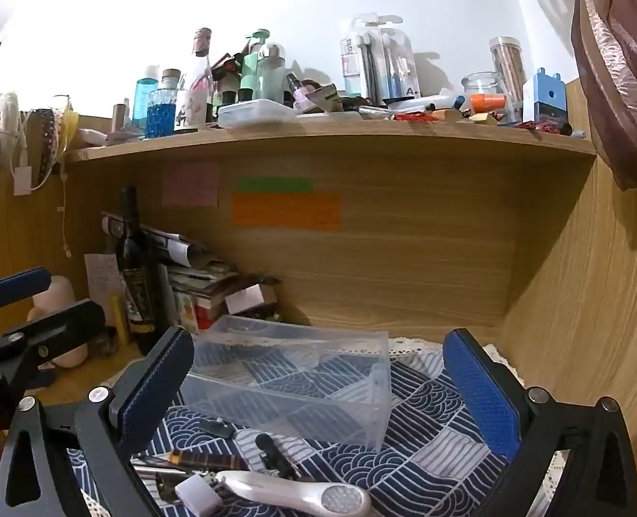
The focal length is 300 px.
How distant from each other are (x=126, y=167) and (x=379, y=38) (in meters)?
0.562

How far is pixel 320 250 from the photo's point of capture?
52.4 centimetres

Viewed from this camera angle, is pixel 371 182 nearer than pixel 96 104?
Yes

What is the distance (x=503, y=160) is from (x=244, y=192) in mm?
450

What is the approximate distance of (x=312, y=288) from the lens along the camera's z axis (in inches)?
21.47

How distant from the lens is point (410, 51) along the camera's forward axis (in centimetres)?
37.3

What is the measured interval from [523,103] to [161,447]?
2.047 feet

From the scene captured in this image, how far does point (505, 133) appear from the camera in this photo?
22.4 centimetres

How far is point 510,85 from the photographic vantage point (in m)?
0.315

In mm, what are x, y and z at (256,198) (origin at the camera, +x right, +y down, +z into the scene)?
(-114, -108, 529)

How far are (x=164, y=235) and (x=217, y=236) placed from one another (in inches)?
5.18

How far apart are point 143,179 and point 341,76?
0.477 metres

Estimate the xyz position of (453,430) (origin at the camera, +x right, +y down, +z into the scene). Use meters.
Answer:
(0.167, 0.215, 0.298)

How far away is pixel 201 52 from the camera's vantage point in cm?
32.1

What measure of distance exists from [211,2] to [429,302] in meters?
0.795

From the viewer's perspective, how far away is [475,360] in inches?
3.35

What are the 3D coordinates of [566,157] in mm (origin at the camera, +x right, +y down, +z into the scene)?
(292, -115, 245)

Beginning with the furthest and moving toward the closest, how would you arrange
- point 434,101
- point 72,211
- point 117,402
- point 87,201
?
point 87,201
point 72,211
point 434,101
point 117,402

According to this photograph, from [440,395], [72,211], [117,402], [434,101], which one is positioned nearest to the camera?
[117,402]

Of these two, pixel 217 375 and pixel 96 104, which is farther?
pixel 96 104

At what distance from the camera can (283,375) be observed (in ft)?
1.397

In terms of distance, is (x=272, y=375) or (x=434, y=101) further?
(x=272, y=375)

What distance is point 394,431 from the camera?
0.315 m
